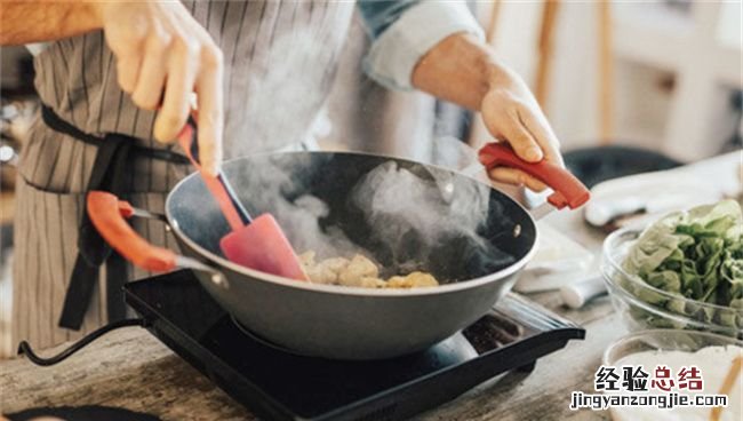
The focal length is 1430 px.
The real-world width of the silicone spatula is close to five centimetres.
When the glass bowl at column 655, row 300 and the wok are compared by camera distance, the farther is the glass bowl.
The silicone spatula appears at a camera distance of one hundred thirty-one centimetres.
